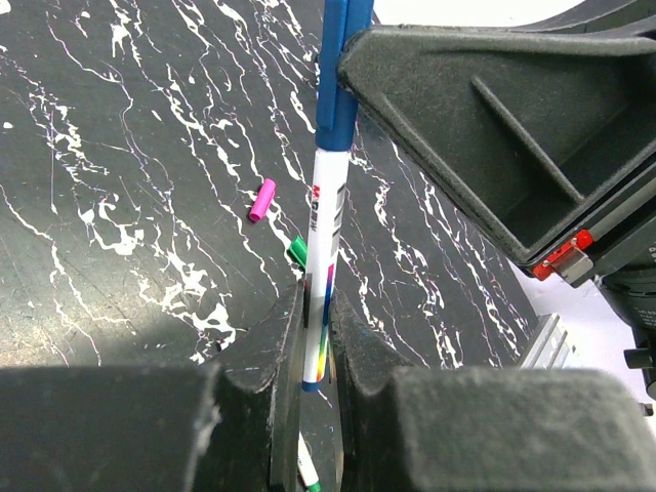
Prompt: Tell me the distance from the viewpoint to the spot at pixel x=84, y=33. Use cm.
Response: I'd say 31.1 centimeters.

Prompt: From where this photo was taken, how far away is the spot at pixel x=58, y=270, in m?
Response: It's about 0.244 meters away.

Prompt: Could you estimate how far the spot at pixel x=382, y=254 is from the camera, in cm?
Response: 44.5 centimeters.

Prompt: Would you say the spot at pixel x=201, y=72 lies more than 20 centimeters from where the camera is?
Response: yes

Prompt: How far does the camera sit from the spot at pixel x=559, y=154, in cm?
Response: The depth is 12.2 centimeters.

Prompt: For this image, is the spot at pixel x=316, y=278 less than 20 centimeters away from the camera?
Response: yes

